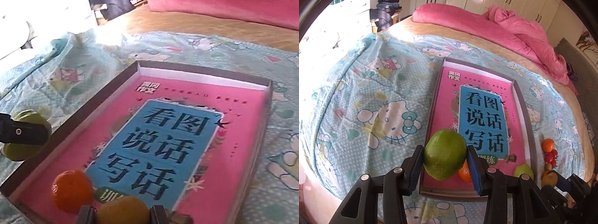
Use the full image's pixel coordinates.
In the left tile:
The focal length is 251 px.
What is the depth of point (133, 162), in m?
0.275
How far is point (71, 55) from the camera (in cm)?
53.0
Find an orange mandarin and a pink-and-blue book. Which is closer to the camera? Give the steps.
Orange mandarin: at (72, 192), depth ≈ 22.4 cm
Pink-and-blue book: at (167, 149), depth ≈ 27.9 cm
Depths: 22.4 < 27.9
Answer: orange mandarin
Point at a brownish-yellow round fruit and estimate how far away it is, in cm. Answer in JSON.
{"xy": [122, 222], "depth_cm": 10.6}
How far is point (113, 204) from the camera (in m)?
0.113
